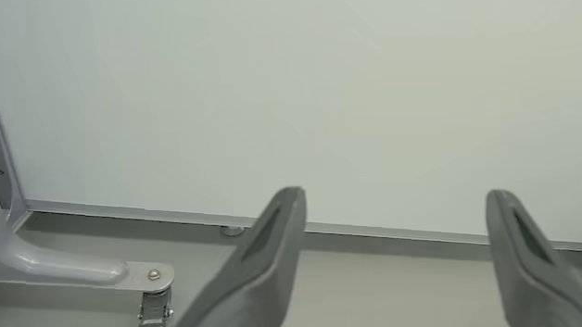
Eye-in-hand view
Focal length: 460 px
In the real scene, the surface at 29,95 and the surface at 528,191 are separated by 70.7 cm, point to point.
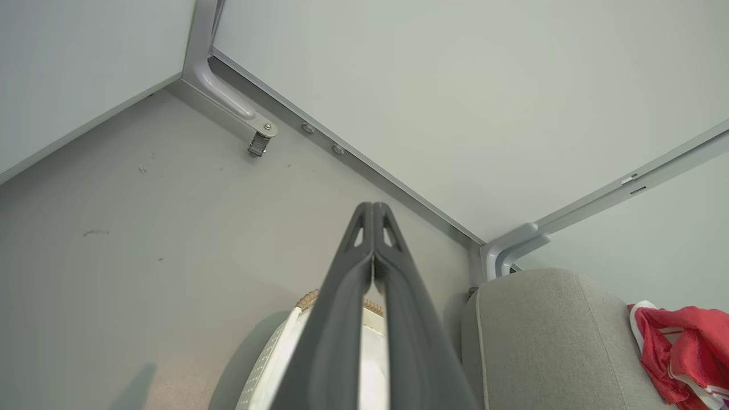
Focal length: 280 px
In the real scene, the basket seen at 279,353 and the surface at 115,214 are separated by 35.4 cm, point to point.
